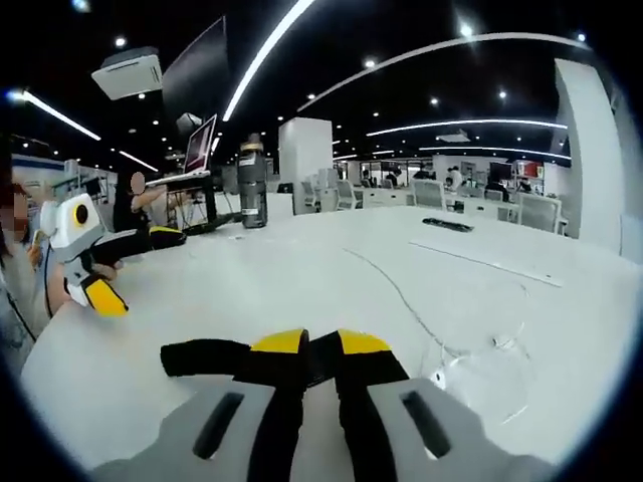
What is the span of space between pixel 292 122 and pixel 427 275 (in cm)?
502.9

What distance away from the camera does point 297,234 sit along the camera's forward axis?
0.458m

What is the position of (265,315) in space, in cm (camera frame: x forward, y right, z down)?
(16.9, -4.6, 6.6)

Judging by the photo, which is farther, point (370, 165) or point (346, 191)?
point (370, 165)

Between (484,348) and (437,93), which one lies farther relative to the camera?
(437,93)

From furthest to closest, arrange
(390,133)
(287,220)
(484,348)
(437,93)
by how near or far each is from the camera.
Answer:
1. (390,133)
2. (437,93)
3. (287,220)
4. (484,348)

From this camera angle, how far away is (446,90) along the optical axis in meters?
2.593

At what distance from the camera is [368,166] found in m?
5.206

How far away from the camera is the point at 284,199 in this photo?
2.131 meters

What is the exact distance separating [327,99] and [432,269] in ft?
15.002

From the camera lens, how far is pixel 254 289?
215 mm

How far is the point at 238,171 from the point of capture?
1.648 ft

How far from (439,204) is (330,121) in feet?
12.885

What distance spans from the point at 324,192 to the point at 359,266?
12.243 feet

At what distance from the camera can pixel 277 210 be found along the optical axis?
210.1 cm

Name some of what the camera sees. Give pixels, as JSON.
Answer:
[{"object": "black Velcro strap", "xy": [201, 356]}]

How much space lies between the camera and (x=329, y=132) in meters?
4.691

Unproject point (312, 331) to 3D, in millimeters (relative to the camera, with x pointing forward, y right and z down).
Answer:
(149, -5, 70)
